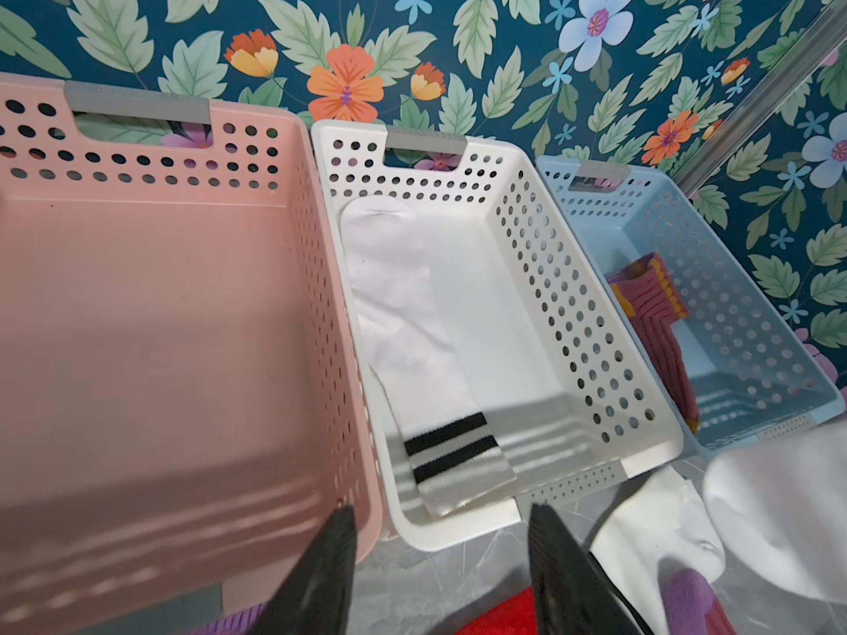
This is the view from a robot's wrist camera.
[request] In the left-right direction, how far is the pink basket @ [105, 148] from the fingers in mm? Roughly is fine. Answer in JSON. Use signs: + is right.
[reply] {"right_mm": -241}
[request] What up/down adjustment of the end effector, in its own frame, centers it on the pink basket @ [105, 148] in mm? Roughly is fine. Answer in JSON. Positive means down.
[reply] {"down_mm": -53}
